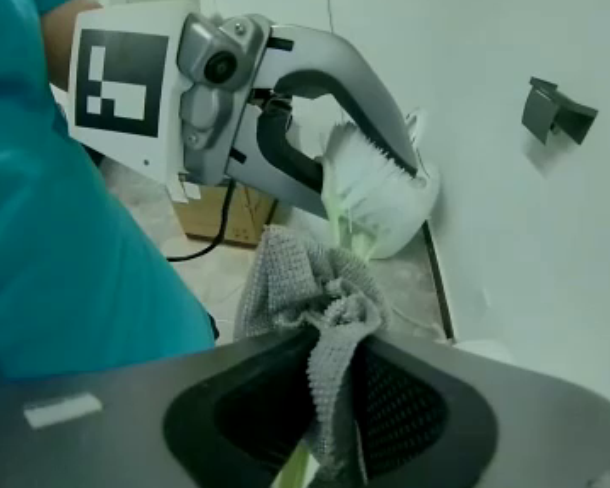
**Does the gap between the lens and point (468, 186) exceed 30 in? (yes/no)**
yes

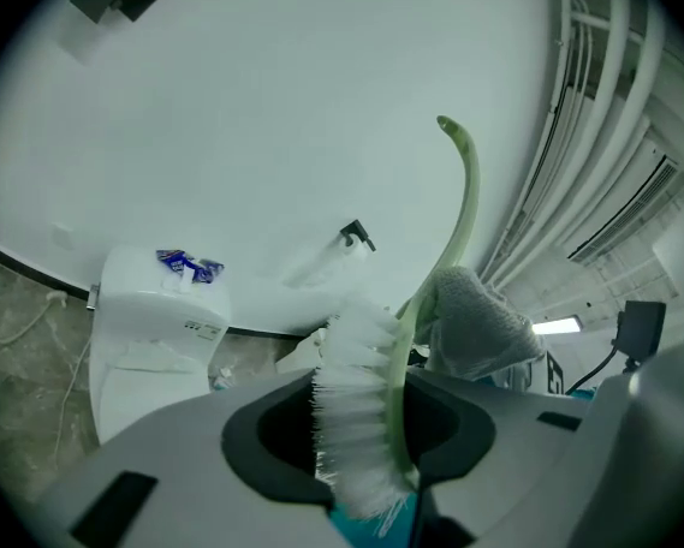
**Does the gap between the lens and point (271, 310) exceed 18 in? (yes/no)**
yes

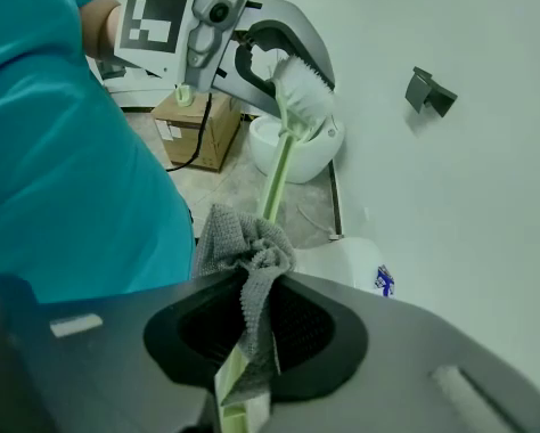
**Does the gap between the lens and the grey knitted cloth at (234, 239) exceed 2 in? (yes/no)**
yes

